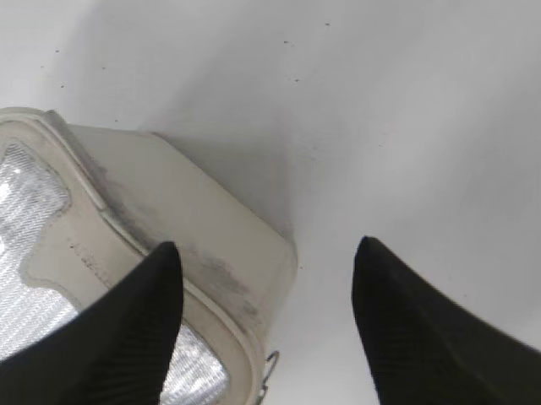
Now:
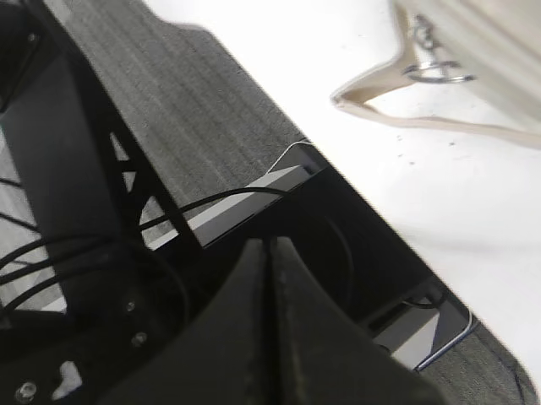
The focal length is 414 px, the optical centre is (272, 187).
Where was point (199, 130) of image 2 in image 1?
out of view
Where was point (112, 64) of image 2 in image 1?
out of view
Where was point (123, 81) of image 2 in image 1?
out of view
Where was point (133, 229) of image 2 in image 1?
out of view
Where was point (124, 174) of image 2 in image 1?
out of view
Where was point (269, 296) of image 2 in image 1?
on the gripper
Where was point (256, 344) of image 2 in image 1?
on the gripper
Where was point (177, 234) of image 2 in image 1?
out of view
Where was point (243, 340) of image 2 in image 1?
on the gripper
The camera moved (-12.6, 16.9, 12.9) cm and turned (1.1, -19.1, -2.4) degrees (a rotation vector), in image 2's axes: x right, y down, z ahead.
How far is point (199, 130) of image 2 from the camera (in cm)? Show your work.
In image 1: out of view, so can't triangulate
Depth by eye ≈ 126.5 cm
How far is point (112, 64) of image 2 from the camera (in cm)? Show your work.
In image 1: out of view, so can't triangulate
Depth by eye ≈ 145.1 cm
